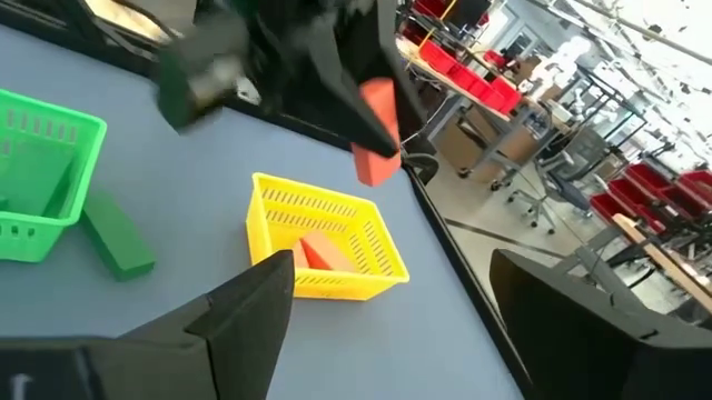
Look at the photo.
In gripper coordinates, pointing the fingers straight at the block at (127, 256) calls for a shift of 17 cm to the left and 7 cm down.
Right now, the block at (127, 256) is 23 cm from the gripper tips.
